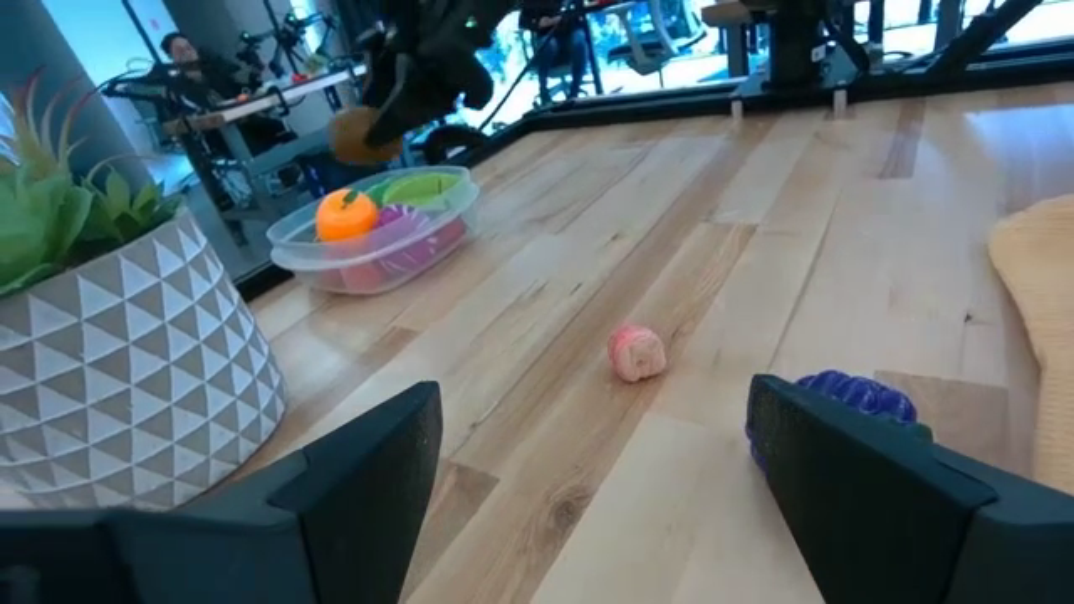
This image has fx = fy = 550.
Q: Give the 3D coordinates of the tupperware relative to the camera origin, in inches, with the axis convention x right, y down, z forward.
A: -5.5, -1.3, 16.6
